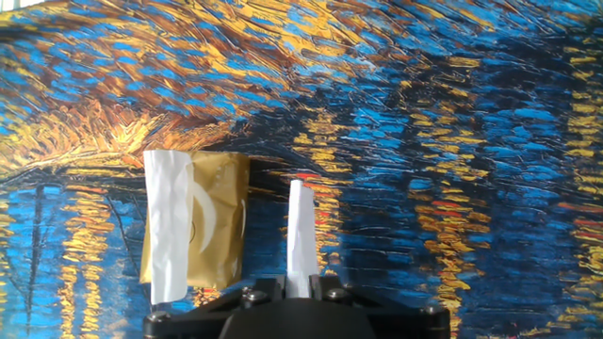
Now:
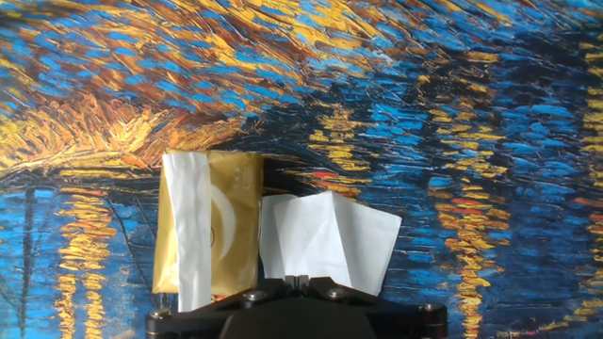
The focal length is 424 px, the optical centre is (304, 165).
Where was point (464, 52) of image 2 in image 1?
[445, 57]
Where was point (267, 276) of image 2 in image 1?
[254, 273]
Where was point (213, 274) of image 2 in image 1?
[191, 266]
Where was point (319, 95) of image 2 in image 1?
[304, 100]
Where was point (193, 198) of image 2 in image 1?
[169, 191]
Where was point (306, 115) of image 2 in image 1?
[292, 119]
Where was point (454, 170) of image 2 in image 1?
[434, 173]
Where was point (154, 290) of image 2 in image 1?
[141, 280]
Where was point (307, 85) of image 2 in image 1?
[293, 90]
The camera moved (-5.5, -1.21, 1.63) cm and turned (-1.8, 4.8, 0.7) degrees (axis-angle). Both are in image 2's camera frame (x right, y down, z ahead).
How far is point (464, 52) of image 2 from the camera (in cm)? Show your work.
Match in image 1: (445, 57)
Lens distortion: small
Without the rotation = (445, 57) rotated by (1.8, -4.8, -0.7) degrees = (406, 44)
Parallax in x = 406 − 464 = -58 px
Pixels from centre = 406 − 304 = 102 px
Depth = (focal length × move right − pixels from centre × move ahead) ÷ parallax = (424 × (-5.5) − 102 × 1.63) ÷ (-58) = (-2332 − 166.26) ÷ (-58) = -2498.26 ÷ (-58) = 43.1 cm
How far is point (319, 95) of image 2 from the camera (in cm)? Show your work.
Match in image 1: (304, 100)
Lens distortion: small
Without the rotation = (304, 100) rotated by (1.8, -4.8, -0.7) degrees = (267, 86)
Parallax in x = 267 − 319 = -52 px
Pixels from centre = 267 − 304 = -37 px
Depth = (focal length × move right − pixels from centre × move ahead) ÷ parallax = (424 × (-5.5) − (-37) × 1.63) ÷ (-52) = (-2332 − (-60.31)) ÷ (-52) = -2271.69 ÷ (-52) = 43.7 cm
